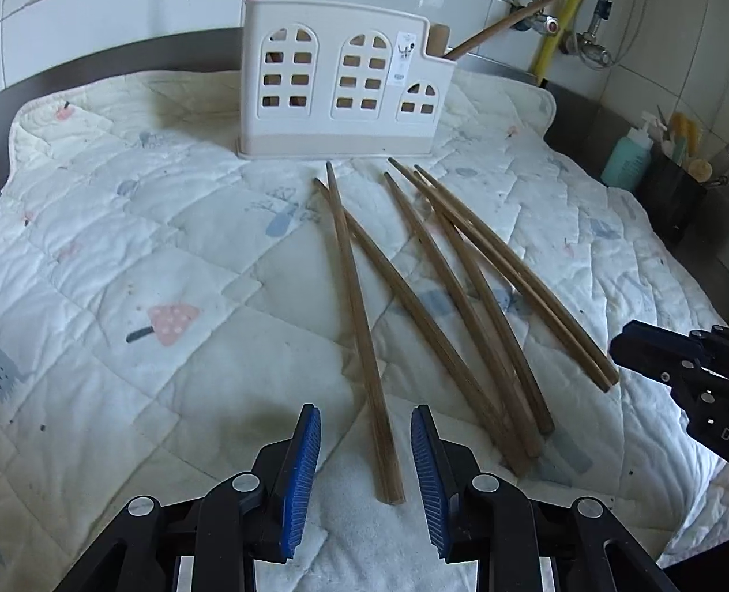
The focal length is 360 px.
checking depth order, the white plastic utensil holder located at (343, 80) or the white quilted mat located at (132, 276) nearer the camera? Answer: The closer one is the white quilted mat.
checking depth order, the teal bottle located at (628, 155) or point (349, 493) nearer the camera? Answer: The closer one is point (349, 493).
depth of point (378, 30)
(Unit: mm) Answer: Somewhere near 229 millimetres.
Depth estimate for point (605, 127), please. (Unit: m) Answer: Approximately 0.519 metres.
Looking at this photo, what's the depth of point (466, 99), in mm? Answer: Looks like 441 millimetres.
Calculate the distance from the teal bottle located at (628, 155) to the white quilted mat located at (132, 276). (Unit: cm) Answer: ~65.8 centimetres
